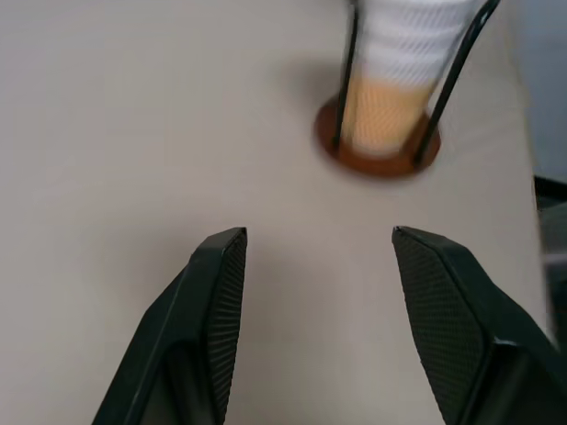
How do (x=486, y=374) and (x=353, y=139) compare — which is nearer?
(x=486, y=374)

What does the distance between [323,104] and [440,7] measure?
0.16 meters

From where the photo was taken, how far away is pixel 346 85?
0.26 m

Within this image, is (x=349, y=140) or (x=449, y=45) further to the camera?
(x=349, y=140)

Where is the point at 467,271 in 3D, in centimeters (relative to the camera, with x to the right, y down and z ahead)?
(3.6, 1.1, 7.0)

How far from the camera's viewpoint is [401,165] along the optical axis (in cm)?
29.6

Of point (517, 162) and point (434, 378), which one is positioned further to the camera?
point (517, 162)

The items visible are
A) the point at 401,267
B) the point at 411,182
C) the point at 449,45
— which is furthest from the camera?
the point at 411,182

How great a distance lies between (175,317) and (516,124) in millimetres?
371

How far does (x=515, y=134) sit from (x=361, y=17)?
20.2cm

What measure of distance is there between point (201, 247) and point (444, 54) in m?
0.21

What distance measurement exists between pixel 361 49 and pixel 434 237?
0.601 feet

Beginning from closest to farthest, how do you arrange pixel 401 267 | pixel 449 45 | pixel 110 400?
pixel 110 400
pixel 401 267
pixel 449 45

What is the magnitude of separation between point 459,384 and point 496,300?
1.7 cm

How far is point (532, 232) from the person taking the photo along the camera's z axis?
273 mm

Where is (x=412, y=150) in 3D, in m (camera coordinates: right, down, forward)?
(0.107, -0.051, 0.302)

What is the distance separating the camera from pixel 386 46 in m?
0.22

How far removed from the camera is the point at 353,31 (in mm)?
227

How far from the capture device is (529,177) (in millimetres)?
301

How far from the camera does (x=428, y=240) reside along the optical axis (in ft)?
0.27

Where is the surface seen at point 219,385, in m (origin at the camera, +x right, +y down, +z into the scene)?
(-0.012, 0.034, 0.069)

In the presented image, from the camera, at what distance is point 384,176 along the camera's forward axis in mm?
292

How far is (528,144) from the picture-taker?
12.67 inches
